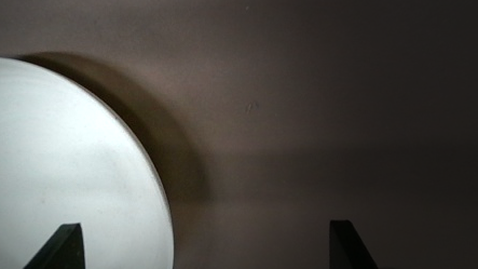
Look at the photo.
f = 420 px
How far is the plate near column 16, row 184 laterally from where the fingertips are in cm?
13.2 cm to the left, approximately.
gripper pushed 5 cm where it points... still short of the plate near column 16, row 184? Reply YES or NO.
YES
